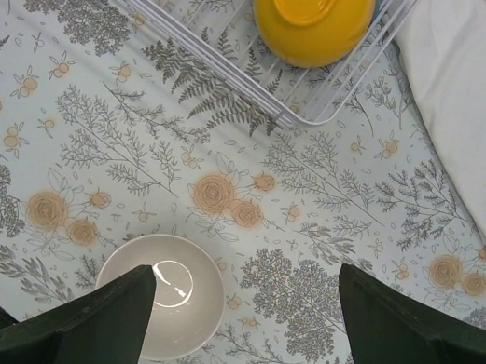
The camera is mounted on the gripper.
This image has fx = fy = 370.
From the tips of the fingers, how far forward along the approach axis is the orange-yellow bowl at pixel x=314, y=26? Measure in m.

Roughly 0.238 m ahead of the tips.

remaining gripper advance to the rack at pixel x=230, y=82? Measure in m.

Around 0.280 m to go.

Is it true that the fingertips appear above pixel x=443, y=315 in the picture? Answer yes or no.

Yes.

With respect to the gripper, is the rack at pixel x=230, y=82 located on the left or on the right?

Going by the photo, left.

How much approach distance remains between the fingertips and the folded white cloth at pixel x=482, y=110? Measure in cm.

26.8 cm along the approach axis.

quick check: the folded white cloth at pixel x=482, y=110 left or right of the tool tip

Pretty sure it's right.

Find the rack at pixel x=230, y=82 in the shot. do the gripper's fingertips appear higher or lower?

The gripper's fingertips are lower in the shot.

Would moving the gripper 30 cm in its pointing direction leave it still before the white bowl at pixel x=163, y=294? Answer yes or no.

No.

